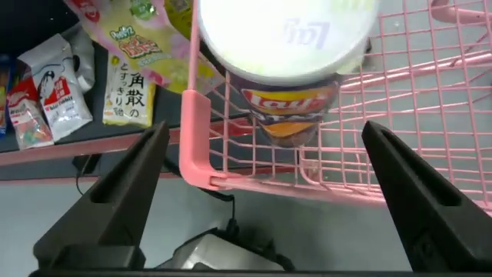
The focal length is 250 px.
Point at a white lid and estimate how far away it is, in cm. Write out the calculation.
Location: (282, 41)
Endpoints: (207, 42), (365, 42)
Size in the image = 365 - 207 = 158 px
Real size ≈ 5.8 cm
Distance = focal length * real size / size in the image = 250 * 5.8 / 158 = 9.2 cm
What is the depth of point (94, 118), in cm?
56.8
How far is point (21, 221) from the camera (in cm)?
133.1
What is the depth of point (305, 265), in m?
0.871
